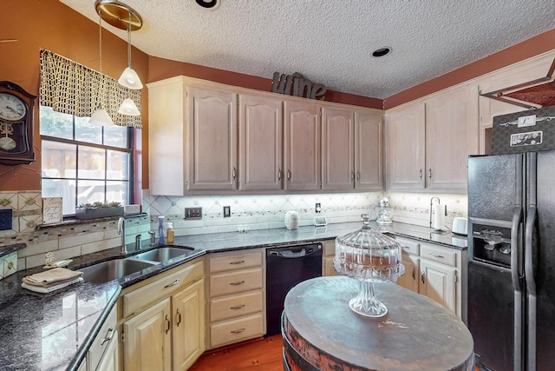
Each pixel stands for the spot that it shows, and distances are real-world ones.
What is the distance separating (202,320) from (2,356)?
141 centimetres

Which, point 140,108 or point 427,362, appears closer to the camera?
point 427,362

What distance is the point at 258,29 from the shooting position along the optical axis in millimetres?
1978

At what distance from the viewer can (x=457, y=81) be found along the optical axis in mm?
2613

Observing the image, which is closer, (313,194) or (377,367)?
(377,367)

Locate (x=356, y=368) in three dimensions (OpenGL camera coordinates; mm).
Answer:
(222, -511, -706)

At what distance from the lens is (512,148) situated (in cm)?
176

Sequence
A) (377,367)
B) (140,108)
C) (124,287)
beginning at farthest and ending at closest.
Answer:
(140,108), (124,287), (377,367)

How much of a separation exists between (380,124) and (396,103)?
1.27ft

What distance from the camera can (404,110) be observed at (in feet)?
9.80

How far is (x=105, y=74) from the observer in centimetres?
199

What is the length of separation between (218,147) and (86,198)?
1.13 m

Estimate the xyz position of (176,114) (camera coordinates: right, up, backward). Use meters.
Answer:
(-0.90, 0.63, -2.26)

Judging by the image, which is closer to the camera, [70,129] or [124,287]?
[124,287]

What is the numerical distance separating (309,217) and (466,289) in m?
1.65

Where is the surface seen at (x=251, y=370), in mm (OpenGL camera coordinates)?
(-203, -1419, -1941)

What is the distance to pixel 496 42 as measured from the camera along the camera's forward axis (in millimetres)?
2121

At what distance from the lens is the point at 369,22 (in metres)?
1.87

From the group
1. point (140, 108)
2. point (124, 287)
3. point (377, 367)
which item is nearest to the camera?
point (377, 367)

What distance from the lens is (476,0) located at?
5.40ft

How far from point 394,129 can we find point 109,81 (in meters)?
3.01

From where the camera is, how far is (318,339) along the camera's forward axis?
32.6 inches

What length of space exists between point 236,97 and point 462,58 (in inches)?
86.2
